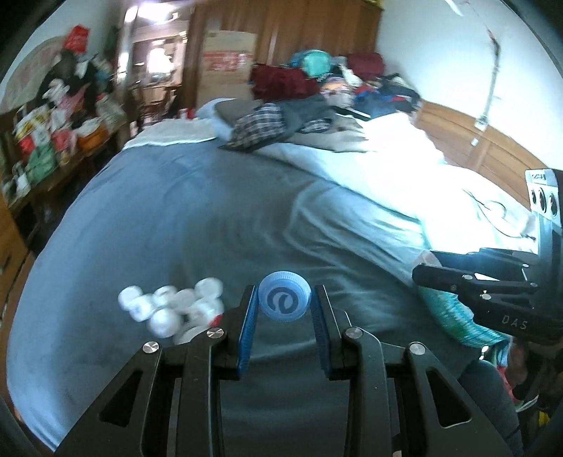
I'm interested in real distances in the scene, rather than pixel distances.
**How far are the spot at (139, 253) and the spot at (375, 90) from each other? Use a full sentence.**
The distance separating the spot at (139, 253) and the spot at (375, 90) is roughly 1.977 m.

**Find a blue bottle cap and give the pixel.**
(284, 297)

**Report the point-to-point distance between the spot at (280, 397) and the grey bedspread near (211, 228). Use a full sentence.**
The spot at (280, 397) and the grey bedspread near (211, 228) sit about 0.302 m from each other.

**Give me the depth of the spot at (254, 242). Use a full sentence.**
In camera coordinates, the spot at (254, 242) has a depth of 0.377 m.

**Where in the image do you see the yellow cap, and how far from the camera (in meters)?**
The camera can't see the yellow cap from here.

